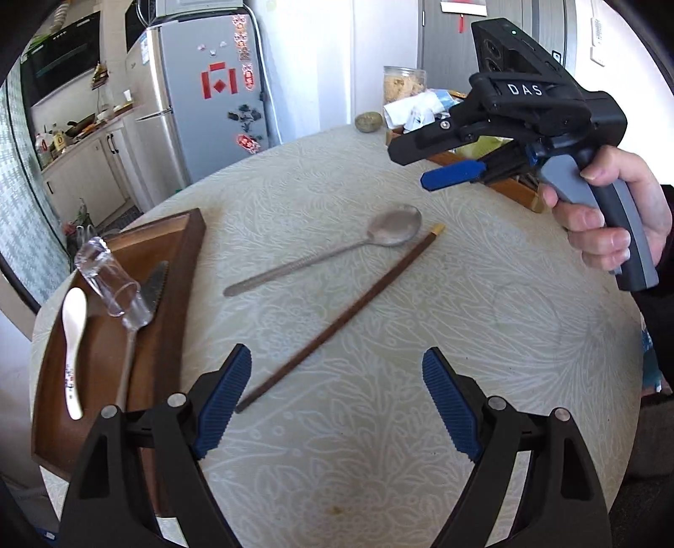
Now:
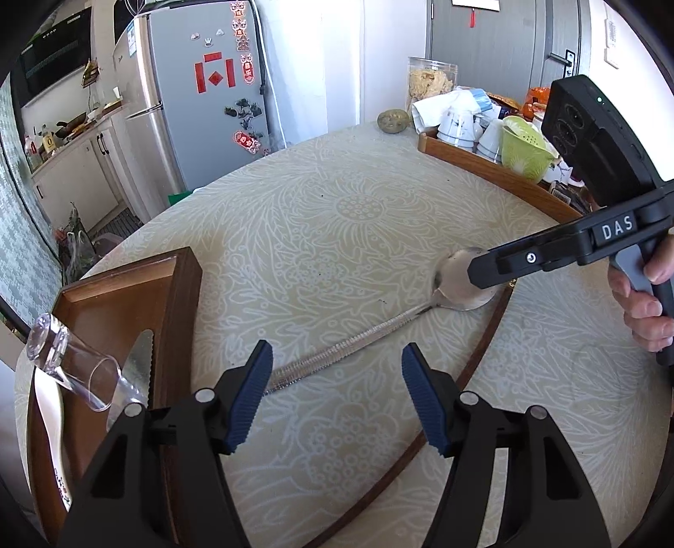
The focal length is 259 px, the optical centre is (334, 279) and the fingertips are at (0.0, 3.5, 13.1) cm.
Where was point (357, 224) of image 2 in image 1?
[320, 196]
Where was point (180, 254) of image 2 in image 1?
[191, 213]
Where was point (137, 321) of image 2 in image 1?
[155, 258]
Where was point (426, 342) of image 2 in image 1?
[355, 263]
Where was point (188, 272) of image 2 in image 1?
[196, 225]
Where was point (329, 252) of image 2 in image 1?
[296, 213]
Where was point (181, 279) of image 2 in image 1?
[191, 230]
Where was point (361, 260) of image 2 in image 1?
[318, 217]
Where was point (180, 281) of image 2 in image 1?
[190, 228]
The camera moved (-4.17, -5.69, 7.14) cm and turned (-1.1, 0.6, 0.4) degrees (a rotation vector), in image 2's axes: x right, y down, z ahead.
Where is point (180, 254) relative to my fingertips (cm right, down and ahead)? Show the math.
In image 1: (191, 213)
Lens distortion: too large to triangulate
Depth: about 16.9 cm
Right of the camera: about -11.6 cm
Down from the camera: about -1.8 cm
From the fingertips = (right, down, depth) - fingertips = (-11.6, -1.8, 16.9) - (0.0, 3.5, 13.1) = (-11.6, -5.3, 3.8) cm
Would the fingertips close on that exact spot? no
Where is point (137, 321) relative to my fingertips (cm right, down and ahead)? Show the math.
In image 1: (155, 258)
Lens distortion: too large to triangulate
Depth: about 15.2 cm
Right of the camera: about -14.9 cm
Down from the camera: about 3.2 cm
From the fingertips = (right, down, depth) - fingertips = (-14.9, 3.2, 15.2) - (0.0, 3.5, 13.1) = (-14.9, -0.3, 2.1) cm
Would the fingertips close on that exact spot? no
